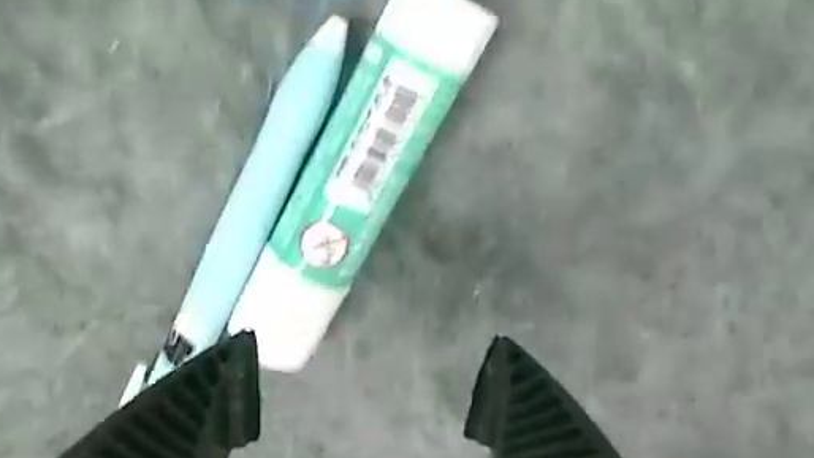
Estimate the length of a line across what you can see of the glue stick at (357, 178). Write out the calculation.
True span ≈ 1.9 cm
Edge pixels: (310, 155), (396, 198)
Span in pixels = sqrt((396 - 310)^2 + (198 - 155)^2) = 96 px
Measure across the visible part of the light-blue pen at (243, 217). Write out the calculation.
True span ≈ 1.1 cm
Edge pixels: (223, 207), (270, 231)
Span in pixels = sqrt((270 - 223)^2 + (231 - 207)^2) = 53 px
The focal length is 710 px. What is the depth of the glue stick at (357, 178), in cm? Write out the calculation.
Distance = focal length * true span / span in pixels = 710 * 1.9 / 96 = 14.1 cm
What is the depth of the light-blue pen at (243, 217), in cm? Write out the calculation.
Distance = focal length * true span / span in pixels = 710 * 1.1 / 53 = 14.7 cm
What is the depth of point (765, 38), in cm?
14.6
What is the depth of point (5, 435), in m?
0.176
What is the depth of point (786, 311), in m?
0.169
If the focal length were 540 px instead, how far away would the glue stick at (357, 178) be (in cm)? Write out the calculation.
Distance = focal length * true span / span in pixels = 540 * 1.9 / 96 = 10.7 cm
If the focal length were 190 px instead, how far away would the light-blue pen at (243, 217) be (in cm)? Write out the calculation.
Distance = focal length * true span / span in pixels = 190 * 1.1 / 53 = 3.9 cm
